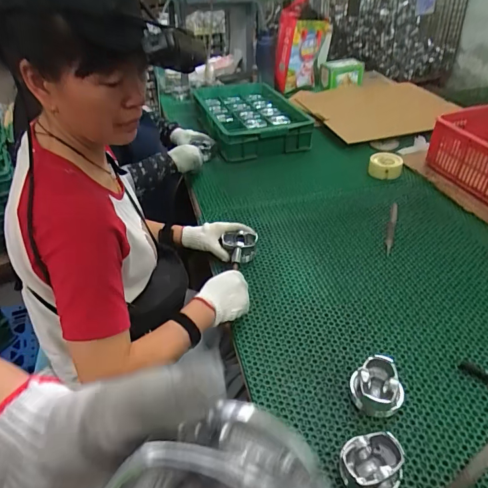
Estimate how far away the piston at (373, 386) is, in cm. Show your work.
Opposite edges: (376, 354), (376, 418)
Physical size across the line of sight ≈ 10.3 cm
Size in the image = 418 - 354 = 64 px
Focal length ≈ 390 px
Distance from the camera = focal length * physical size / size in the image = 390 * 10.3 / 64 = 62.8 cm
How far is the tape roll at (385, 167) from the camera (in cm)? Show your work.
Opposite edges: (368, 166), (403, 166)
Physical size across the line of sight ≈ 10.9 cm
Size in the image = 403 - 368 = 35 px
Distance from the camera = focal length * physical size / size in the image = 390 * 10.9 / 35 = 121.5 cm
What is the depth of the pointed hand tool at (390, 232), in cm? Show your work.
Opposite edges: (395, 202), (386, 255)
Physical size across the line of sight ≈ 14.0 cm
Size in the image = sqrt((395 - 386)^2 + (255 - 202)^2) = 54 px
Distance from the camera = focal length * physical size / size in the image = 390 * 14.0 / 54 = 101.1 cm
